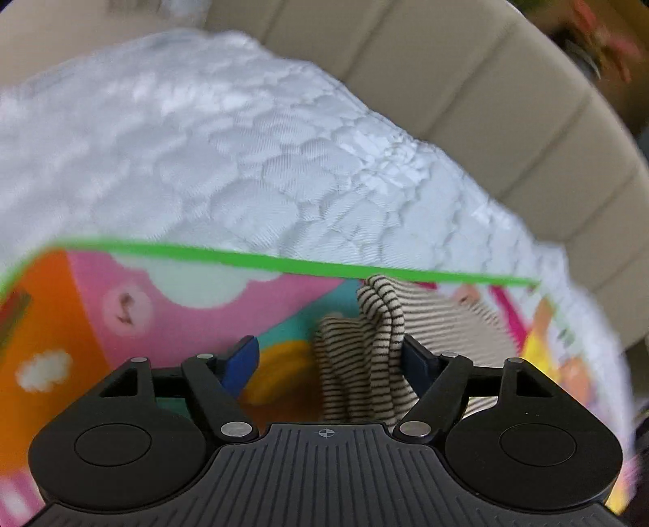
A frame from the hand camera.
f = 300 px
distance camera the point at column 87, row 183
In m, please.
Around 0.190 meters
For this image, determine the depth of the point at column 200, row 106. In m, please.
Around 0.297 meters
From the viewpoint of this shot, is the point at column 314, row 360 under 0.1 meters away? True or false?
False
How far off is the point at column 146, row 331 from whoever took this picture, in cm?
Around 15.6 centimeters
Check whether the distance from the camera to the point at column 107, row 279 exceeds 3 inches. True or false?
True
